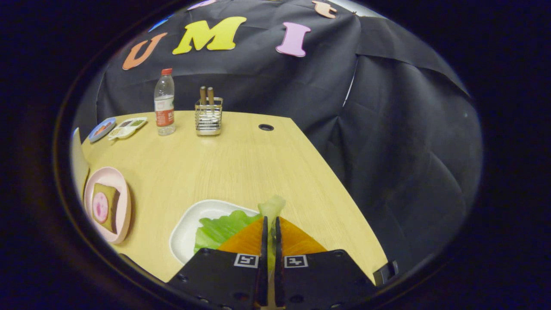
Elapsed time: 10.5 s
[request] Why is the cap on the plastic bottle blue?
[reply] The cap on the bottle is actually red, not blue.
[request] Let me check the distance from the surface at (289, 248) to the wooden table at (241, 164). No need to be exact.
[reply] 10 inches
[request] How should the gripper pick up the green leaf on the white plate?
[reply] Gently, so it doesn't tear.
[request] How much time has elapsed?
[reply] 10.5 seconds
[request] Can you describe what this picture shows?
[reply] A gripper reaches over a white plate with a green leaf on a light wooden table, with a bottle, a wire rack and other plates nearby, and colourful letters on a black cloth behind.
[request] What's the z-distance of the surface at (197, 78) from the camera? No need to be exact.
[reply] 20 inches
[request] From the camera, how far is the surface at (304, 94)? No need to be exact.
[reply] 28 inches
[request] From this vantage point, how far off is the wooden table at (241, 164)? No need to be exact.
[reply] 12 inches
